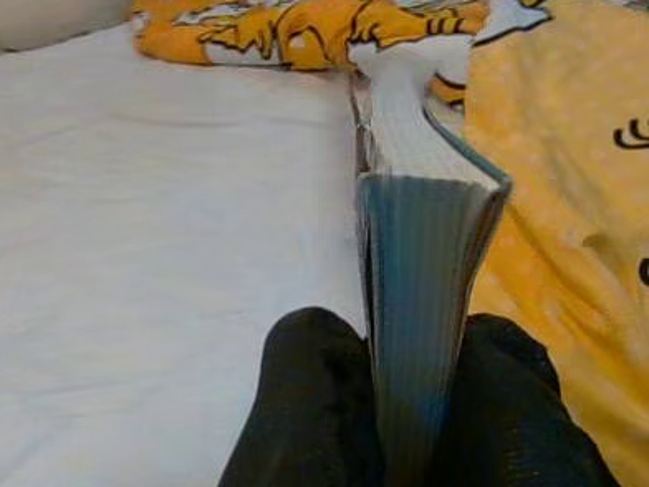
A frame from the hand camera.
the book at <421, 212> camera depth - 2.5 inches
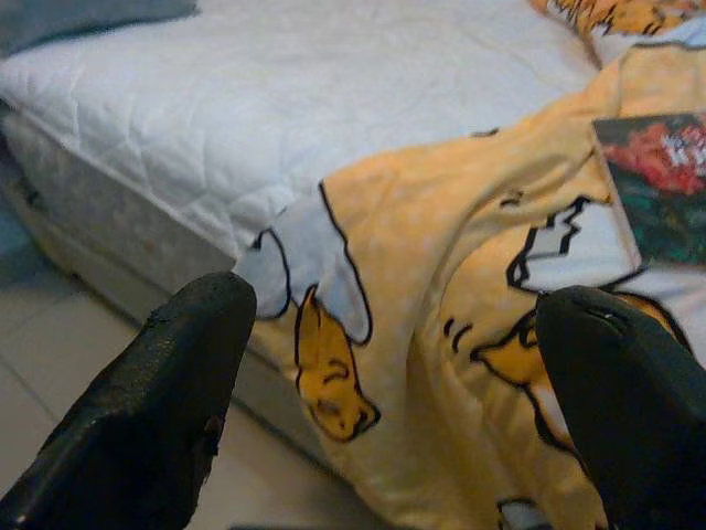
the bed at <277, 99> camera depth - 25.4 inches
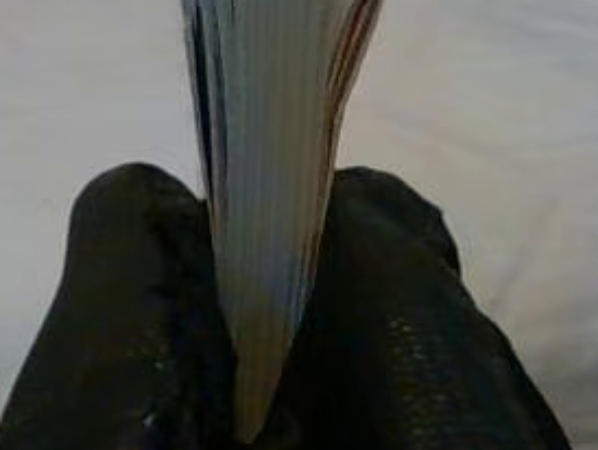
point <424, 20> camera depth - 19.8 inches
